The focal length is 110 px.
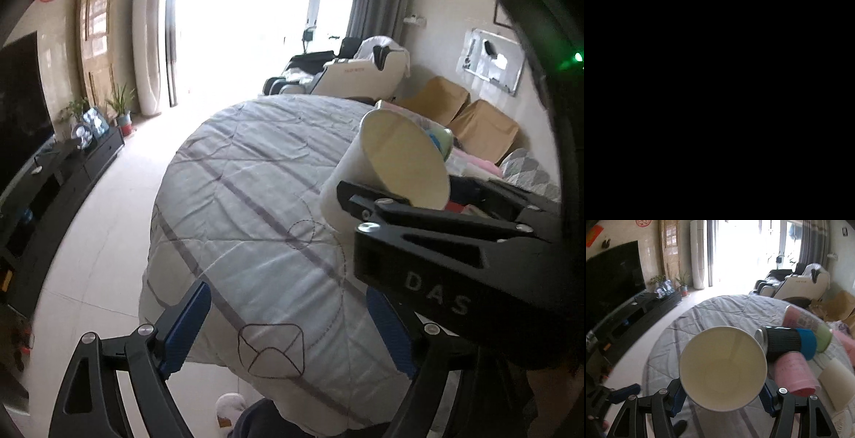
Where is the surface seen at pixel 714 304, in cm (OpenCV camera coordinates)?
(-1.7, -7.6, 34.7)

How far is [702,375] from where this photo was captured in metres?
0.093

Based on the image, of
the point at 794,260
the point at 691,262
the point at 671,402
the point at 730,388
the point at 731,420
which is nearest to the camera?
the point at 671,402

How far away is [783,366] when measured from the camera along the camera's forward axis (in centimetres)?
13.3

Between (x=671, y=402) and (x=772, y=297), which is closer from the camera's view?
(x=671, y=402)

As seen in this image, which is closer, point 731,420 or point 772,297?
point 731,420

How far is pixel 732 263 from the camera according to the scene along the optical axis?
2.639 meters

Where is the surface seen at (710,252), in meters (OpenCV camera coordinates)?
(-0.237, -1.774, 2.189)

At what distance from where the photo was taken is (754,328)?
0.854 ft

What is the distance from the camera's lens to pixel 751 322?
0.911ft

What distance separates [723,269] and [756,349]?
316.4 cm

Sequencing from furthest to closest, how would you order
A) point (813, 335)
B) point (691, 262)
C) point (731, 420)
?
point (691, 262) → point (813, 335) → point (731, 420)

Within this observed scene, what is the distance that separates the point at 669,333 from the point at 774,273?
2.099 meters

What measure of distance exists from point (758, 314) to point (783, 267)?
86.87 inches

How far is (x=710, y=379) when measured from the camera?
0.092m

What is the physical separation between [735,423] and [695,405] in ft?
0.198

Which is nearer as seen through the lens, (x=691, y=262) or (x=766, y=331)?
(x=766, y=331)

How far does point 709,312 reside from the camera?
313 millimetres

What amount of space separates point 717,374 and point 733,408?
0.033 metres

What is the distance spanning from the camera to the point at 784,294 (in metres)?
1.379

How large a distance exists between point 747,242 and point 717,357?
3039mm

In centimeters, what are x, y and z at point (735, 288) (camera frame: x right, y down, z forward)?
(36.2, -97.0, 258.0)

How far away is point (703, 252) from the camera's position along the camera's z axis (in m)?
2.048
